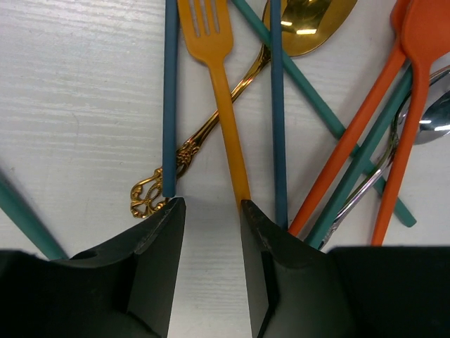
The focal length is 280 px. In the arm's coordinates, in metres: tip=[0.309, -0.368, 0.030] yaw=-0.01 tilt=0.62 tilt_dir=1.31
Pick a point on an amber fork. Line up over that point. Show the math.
Amber fork: at (223, 120)
Spot straight below the gripper: (210, 200)
Offset right in the image ≈ 0.006 m
Offset up in the image ≈ 0.046 m
Image right, in the arm's axes = (cos(yaw), sin(yaw)) = (cos(-0.01), sin(-0.01)) = (1.000, -0.010)
Image up, in the arm's axes = (-sin(yaw), cos(yaw)) = (0.010, 1.000)
Move = offset right × image right + offset up × image up = 0.006 × (1.000, -0.010) + 0.046 × (0.010, 1.000) = (0.006, 0.046) m
New position = tip + move = (0.309, -0.368) + (0.006, 0.046) = (0.315, -0.322) m
Distance to move = √(0.006² + 0.046²) = 0.046 m
Already lined up (within 0.02 m)? 0.046 ≥ 0.02, so no
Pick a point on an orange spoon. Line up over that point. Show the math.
Orange spoon: at (425, 29)
Spot straight below the gripper: (210, 200)
Offset right in the image ≈ 0.099 m
Offset up in the image ≈ 0.088 m
Image right, in the arm's axes = (cos(yaw), sin(yaw)) = (cos(-0.01), sin(-0.01)) = (1.000, -0.010)
Image up, in the arm's axes = (-sin(yaw), cos(yaw)) = (0.010, 1.000)
Move = offset right × image right + offset up × image up = 0.099 × (1.000, -0.010) + 0.088 × (0.010, 1.000) = (0.100, 0.087) m
New position = tip + move = (0.309, -0.368) + (0.100, 0.087) = (0.409, -0.281) m
Distance to move = √(0.100² + 0.087²) = 0.133 m
Already lined up (within 0.02 m)? 0.133 ≥ 0.02, so no
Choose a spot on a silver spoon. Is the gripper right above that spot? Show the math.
Silver spoon: at (437, 120)
Spot straight below the gripper: (210, 200)
Offset right in the image ≈ 0.117 m
Offset up in the image ≈ 0.046 m
Image right, in the arm's axes = (cos(yaw), sin(yaw)) = (cos(-0.01), sin(-0.01)) = (1.000, -0.010)
Image up, in the arm's axes = (-sin(yaw), cos(yaw)) = (0.010, 1.000)
Move = offset right × image right + offset up × image up = 0.117 × (1.000, -0.010) + 0.046 × (0.010, 1.000) = (0.117, 0.045) m
New position = tip + move = (0.309, -0.368) + (0.117, 0.045) = (0.426, -0.323) m
Distance to move = √(0.117² + 0.045²) = 0.125 m
Lined up (within 0.02 m)? 0.125 ≥ 0.02, so no
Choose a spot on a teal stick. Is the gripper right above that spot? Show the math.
Teal stick: at (311, 92)
Spot straight below the gripper: (210, 200)
Offset right in the image ≈ 0.051 m
Offset up in the image ≈ 0.060 m
Image right, in the arm's axes = (cos(yaw), sin(yaw)) = (cos(-0.01), sin(-0.01)) = (1.000, -0.010)
Image up, in the arm's axes = (-sin(yaw), cos(yaw)) = (0.010, 1.000)
Move = offset right × image right + offset up × image up = 0.051 × (1.000, -0.010) + 0.060 × (0.010, 1.000) = (0.052, 0.059) m
New position = tip + move = (0.309, -0.368) + (0.052, 0.059) = (0.361, -0.309) m
Distance to move = √(0.052² + 0.059²) = 0.079 m
Lined up (within 0.02 m)? 0.079 ≥ 0.02, so no
